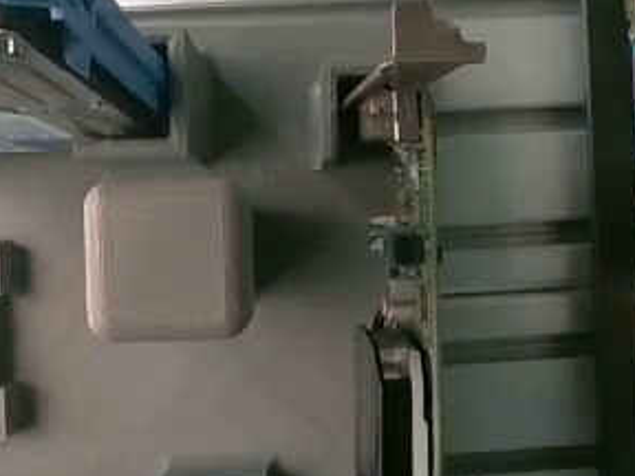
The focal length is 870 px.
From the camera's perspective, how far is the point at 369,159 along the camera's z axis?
0.281 metres

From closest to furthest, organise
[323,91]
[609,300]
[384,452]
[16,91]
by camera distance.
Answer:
[16,91], [384,452], [323,91], [609,300]

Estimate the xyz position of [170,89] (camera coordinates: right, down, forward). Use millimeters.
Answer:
(-43, -43, 257)

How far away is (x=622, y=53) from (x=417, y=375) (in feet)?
0.443

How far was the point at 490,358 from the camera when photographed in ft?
0.985

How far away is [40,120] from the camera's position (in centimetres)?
22.3

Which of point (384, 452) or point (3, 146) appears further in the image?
point (3, 146)

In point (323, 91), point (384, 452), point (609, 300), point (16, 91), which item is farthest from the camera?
point (609, 300)

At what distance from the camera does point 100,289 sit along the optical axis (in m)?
0.155

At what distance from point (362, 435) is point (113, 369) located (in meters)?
0.096

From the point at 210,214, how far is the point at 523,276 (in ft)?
0.564

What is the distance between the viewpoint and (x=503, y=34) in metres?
0.300

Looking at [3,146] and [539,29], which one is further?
[539,29]

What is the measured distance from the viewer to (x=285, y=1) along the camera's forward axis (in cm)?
30.0

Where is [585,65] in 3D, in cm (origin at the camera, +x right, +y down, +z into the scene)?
(8.9, -5.7, 28.6)

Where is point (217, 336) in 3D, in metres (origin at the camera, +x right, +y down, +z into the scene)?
(-0.018, 0.018, 0.157)

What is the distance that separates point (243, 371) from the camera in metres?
0.297

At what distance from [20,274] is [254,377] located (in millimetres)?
86

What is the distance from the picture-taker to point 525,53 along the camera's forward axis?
0.300m

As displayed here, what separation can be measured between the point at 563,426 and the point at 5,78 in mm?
217

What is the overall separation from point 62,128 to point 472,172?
137 millimetres

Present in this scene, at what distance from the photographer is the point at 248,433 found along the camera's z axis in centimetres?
29.7
